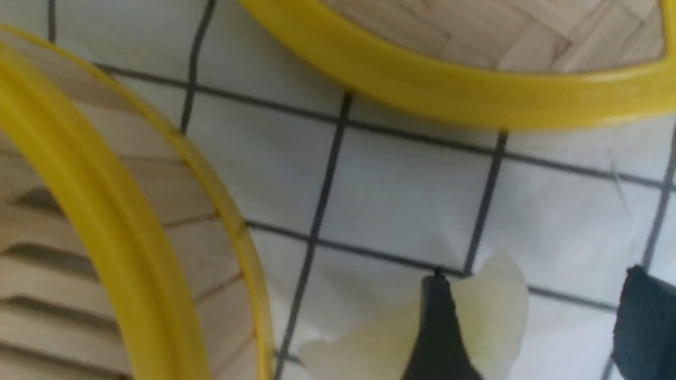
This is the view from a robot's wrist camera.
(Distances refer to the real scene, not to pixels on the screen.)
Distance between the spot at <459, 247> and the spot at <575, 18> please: 7.0cm
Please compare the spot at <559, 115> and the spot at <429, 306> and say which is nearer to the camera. the spot at <429, 306>
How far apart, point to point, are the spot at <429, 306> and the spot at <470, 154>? 5.6cm
